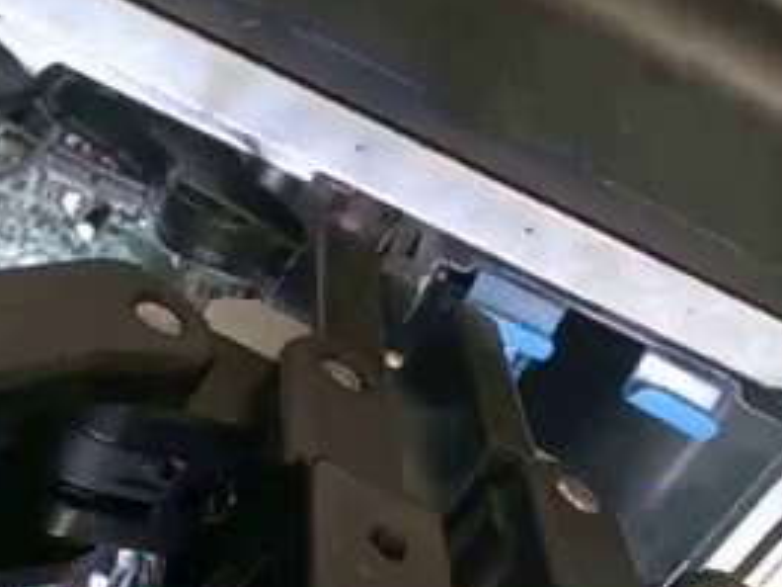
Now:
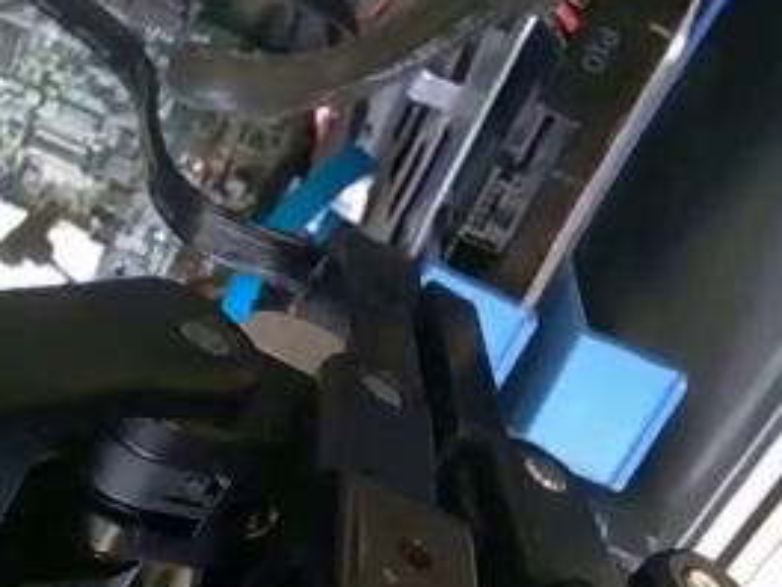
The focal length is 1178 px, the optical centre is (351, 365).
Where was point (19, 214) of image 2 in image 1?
hidden
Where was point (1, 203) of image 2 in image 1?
out of view
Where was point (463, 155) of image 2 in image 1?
hidden
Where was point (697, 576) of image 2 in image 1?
on the gripper
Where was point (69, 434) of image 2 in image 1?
on the gripper
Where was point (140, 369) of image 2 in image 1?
on the gripper
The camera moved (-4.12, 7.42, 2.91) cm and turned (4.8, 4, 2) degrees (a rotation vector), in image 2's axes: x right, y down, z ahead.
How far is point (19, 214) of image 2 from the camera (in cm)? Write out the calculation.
Match in image 1: hidden, so can't triangulate
Estimated depth ≈ 34.3 cm
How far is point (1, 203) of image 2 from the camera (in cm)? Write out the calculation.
Match in image 1: out of view, so can't triangulate
Estimated depth ≈ 34.3 cm
